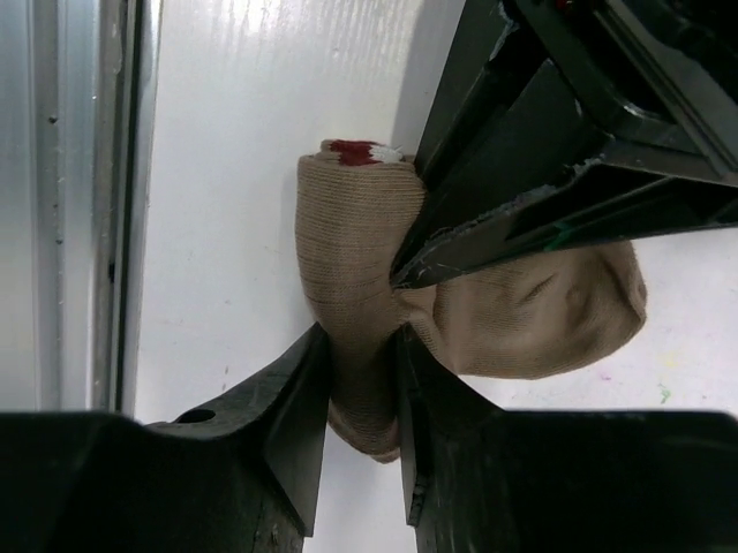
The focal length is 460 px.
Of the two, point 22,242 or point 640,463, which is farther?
point 22,242

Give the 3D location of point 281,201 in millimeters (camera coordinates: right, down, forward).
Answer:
(-33, -25, 154)

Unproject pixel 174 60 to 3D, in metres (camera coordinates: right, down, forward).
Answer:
(-0.062, -0.065, 0.137)

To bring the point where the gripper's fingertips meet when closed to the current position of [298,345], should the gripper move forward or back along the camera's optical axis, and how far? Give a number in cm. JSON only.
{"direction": "back", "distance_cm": 2.9}

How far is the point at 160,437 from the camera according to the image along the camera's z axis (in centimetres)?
4.2

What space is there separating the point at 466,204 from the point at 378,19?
0.07 metres

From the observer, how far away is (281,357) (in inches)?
4.32

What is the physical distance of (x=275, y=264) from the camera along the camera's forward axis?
0.16 metres

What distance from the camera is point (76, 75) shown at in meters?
0.14

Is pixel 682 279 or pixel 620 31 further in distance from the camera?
pixel 682 279

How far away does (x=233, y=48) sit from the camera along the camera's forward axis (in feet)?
0.45

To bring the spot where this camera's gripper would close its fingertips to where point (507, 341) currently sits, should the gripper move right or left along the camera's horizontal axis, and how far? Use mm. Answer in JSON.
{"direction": "right", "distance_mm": 54}

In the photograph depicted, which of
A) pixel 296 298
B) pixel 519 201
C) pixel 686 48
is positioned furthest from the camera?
pixel 296 298

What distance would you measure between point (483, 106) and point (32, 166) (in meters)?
0.14

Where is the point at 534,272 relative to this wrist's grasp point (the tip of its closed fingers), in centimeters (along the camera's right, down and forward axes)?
(6.0, -1.9, 1.1)

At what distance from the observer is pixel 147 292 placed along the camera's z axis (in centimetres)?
16.3

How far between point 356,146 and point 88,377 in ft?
0.46

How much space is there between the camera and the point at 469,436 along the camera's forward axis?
1.62 inches

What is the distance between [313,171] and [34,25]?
0.10m

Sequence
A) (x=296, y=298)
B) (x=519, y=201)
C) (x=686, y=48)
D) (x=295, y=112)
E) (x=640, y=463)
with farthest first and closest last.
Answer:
(x=296, y=298) > (x=295, y=112) > (x=519, y=201) > (x=686, y=48) > (x=640, y=463)

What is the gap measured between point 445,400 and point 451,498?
0.101 feet

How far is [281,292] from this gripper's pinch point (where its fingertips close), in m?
0.04

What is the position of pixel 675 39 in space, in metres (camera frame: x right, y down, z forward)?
(0.043, -0.034, 0.064)

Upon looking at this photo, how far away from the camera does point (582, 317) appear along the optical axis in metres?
0.16

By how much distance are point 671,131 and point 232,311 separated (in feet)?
0.47

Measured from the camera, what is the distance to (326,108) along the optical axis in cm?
14.4

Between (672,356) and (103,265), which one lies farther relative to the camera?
(672,356)
